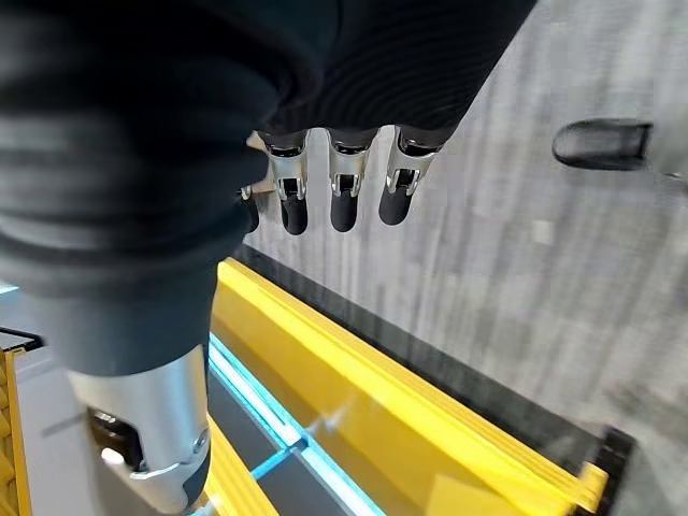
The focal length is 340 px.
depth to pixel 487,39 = 0.065 m
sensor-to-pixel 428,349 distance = 0.761 m
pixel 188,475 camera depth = 0.076 m
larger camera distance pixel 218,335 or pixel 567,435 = pixel 218,335
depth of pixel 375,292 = 0.838 m
